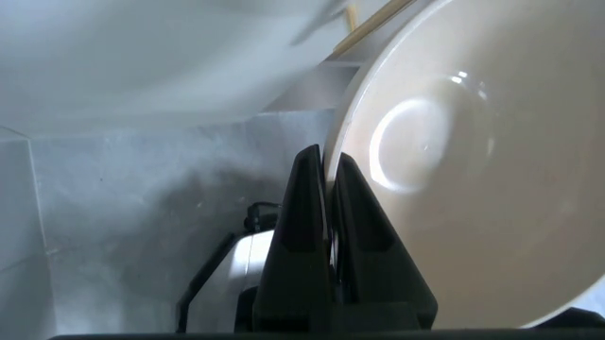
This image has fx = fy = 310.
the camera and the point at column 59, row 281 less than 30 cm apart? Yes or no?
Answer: no
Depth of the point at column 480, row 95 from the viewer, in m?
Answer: 0.159
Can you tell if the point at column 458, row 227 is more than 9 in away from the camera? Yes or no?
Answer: no
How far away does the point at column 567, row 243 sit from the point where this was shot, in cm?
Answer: 15.2
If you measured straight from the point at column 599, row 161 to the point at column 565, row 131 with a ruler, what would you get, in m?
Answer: 0.020
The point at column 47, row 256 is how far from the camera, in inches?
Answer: 24.1
